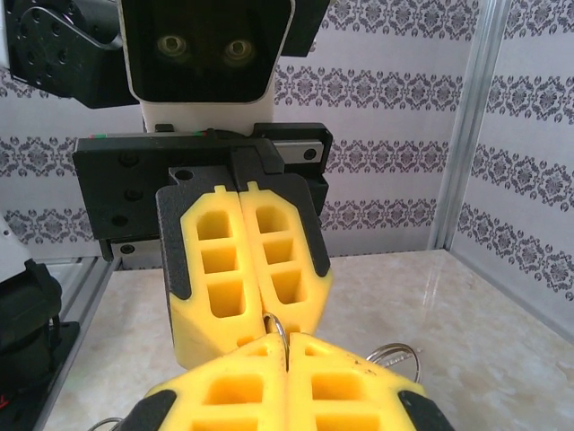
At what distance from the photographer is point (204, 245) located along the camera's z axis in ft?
0.348

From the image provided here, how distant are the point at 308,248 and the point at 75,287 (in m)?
0.623

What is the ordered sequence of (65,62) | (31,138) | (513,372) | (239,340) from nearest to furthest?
(239,340), (65,62), (513,372), (31,138)

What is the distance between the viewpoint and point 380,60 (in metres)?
0.678

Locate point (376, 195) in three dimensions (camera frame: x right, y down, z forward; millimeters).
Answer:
(199, -54, 790)

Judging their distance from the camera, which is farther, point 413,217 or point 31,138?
point 413,217

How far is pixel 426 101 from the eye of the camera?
28.70 inches

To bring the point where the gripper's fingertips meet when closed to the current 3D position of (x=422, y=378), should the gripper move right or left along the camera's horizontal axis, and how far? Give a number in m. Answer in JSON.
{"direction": "right", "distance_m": 0.175}

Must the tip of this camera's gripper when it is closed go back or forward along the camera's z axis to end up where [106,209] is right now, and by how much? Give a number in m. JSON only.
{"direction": "forward", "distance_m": 0.038}

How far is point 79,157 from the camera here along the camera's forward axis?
0.374 feet

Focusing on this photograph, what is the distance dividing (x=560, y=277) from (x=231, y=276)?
0.679m

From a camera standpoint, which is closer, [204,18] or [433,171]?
[204,18]

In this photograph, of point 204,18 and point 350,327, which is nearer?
point 204,18

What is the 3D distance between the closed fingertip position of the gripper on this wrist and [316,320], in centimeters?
1.5

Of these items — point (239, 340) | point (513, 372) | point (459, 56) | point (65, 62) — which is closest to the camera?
point (239, 340)

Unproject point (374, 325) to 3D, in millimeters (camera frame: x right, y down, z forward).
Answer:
(136, 165, 548)

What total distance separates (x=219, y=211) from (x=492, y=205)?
0.751m

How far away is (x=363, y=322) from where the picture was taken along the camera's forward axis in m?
0.554

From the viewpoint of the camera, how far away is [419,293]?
63.7 cm

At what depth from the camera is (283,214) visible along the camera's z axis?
4.71 inches

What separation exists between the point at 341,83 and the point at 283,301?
0.642 meters

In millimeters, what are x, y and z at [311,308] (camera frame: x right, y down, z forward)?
(7, 27, 106)

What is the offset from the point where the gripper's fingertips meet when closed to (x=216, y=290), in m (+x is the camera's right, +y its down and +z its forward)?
(-0.021, -0.015, 0.010)

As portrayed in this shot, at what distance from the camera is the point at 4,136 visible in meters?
0.591

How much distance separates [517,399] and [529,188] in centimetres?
38.1

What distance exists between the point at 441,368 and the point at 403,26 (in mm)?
597

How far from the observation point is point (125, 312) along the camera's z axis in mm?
548
